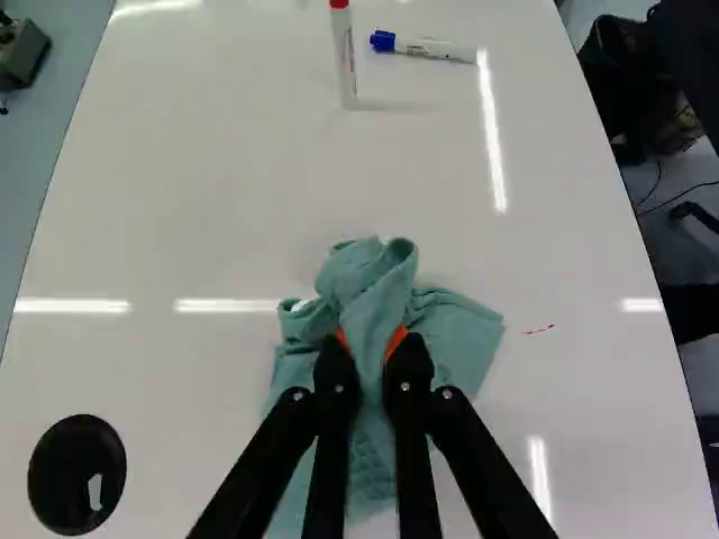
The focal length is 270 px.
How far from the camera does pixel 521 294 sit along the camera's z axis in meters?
0.238

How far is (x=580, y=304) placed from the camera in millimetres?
235

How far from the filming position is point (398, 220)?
257mm

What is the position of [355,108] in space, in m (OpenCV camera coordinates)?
(-0.016, -0.189, 0.293)

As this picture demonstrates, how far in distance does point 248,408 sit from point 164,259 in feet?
0.520

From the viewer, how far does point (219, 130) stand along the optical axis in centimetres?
28.7

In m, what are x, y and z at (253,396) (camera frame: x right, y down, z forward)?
(-0.095, 0.095, 0.218)

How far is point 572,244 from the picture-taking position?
9.84 inches

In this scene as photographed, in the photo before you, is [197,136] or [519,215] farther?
[197,136]

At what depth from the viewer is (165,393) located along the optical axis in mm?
219

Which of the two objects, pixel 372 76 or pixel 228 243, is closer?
pixel 228 243

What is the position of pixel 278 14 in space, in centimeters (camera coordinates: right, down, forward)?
(-11.7, -34.1, 33.4)

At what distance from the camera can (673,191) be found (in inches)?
44.80

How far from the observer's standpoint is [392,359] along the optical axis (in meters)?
0.124

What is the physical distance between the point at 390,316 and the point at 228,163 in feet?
0.827

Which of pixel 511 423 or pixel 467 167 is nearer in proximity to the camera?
pixel 511 423

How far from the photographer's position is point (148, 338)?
9.09 inches

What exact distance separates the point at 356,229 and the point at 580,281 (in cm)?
21.0

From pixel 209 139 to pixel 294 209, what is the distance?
5.10 inches

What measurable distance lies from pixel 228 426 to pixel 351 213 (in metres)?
0.210

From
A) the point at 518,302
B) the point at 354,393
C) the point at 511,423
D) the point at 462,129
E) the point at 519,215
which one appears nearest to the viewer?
the point at 354,393

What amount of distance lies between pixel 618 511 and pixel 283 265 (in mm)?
334

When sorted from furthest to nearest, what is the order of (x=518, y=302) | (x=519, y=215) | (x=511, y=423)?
(x=519, y=215) > (x=518, y=302) > (x=511, y=423)
